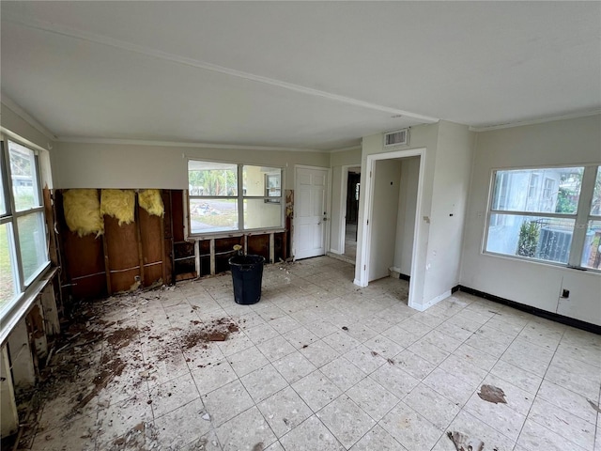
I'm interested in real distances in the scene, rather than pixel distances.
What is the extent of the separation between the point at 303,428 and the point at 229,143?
164 inches

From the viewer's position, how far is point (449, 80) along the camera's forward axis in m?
1.92

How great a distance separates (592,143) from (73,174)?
21.8 ft

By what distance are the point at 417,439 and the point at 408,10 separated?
250cm

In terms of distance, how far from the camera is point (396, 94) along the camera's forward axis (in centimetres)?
221

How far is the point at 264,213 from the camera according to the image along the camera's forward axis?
17.8ft

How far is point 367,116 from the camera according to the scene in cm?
283

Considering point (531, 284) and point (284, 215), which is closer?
point (531, 284)

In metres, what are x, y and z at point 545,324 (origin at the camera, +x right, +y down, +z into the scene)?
(3.07, 1.25, 3.15)

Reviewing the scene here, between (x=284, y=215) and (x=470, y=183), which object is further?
(x=284, y=215)

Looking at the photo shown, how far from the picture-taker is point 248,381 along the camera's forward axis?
7.11 feet

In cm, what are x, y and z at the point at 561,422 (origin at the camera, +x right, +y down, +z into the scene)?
(192, 145, 185)

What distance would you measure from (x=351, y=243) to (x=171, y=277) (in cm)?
488

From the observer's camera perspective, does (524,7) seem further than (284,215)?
No

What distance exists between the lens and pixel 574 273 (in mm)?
3025

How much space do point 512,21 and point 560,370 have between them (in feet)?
9.80

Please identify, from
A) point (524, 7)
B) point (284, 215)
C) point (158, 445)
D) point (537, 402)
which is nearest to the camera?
point (524, 7)

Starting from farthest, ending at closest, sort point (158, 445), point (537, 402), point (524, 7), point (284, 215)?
point (284, 215)
point (537, 402)
point (158, 445)
point (524, 7)

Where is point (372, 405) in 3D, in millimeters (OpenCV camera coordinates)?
(560, 1401, 1951)

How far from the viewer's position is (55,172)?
11.3 ft

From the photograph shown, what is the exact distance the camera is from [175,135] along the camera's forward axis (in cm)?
372

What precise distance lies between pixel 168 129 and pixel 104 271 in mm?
2317

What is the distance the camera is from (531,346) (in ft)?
8.92
